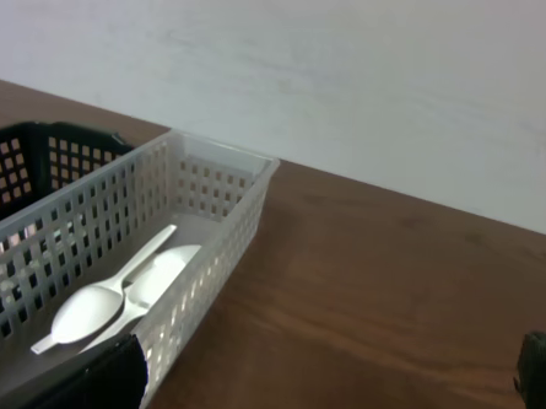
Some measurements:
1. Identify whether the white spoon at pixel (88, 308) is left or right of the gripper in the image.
left
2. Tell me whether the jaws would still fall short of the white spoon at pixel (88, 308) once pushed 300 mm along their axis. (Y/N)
N
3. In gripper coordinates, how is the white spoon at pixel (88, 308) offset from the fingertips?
left: 171 mm, down: 106 mm and forward: 160 mm
